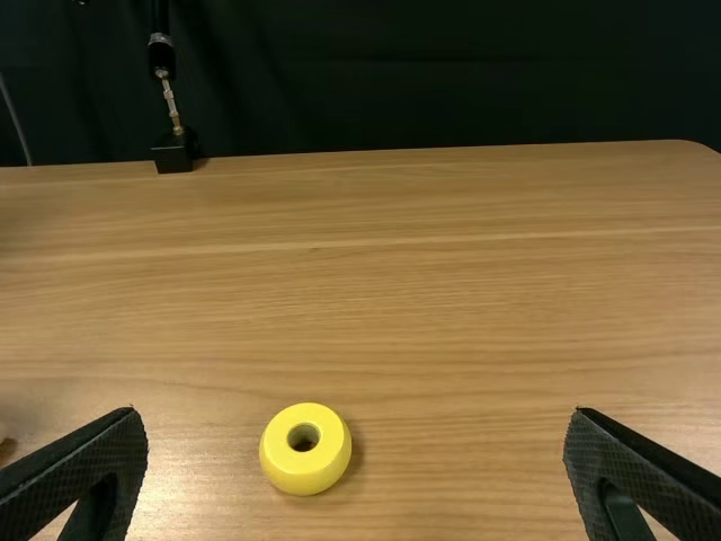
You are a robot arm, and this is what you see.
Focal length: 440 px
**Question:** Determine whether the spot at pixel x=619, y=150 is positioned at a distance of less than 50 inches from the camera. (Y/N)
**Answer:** Y

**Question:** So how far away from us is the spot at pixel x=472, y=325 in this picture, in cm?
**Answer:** 32.3 centimeters

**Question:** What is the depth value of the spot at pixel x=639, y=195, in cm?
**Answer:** 47.3 centimeters

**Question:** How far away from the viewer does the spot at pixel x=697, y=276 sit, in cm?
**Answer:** 35.8 centimeters

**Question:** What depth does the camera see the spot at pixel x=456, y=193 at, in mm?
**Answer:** 493 millimeters

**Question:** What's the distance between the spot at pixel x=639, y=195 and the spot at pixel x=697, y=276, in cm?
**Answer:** 14.8 centimeters

